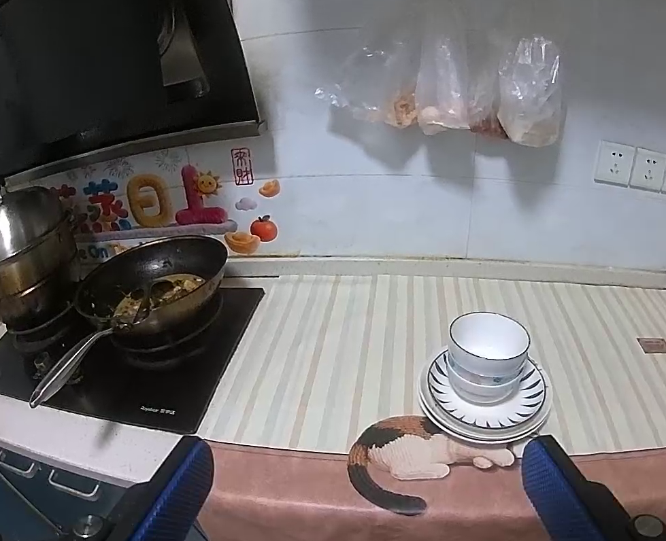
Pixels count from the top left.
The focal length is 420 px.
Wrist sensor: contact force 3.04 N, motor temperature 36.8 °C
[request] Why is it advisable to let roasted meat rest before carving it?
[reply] Resting allows the meat to retain more of its juices when it is cut.
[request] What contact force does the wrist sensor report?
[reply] 3.04 N
[request] What is the depth value of pixel (x=505, y=516)? Measure in meters. Tell me briefly.
[reply] Somewhere near 0.454 m.
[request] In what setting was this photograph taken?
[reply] A kitchen, at the countertop
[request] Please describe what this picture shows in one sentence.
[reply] The picture shows a kitchen counter with a striped covering bearing a cat design, a stack of bowls and plates, and a black hob holding a wok of food, with two gripper fingers visible at the bottom edge.
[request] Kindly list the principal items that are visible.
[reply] Wok, metal pot, hob, bowls, plates, plastic bags, wall sockets, range hood
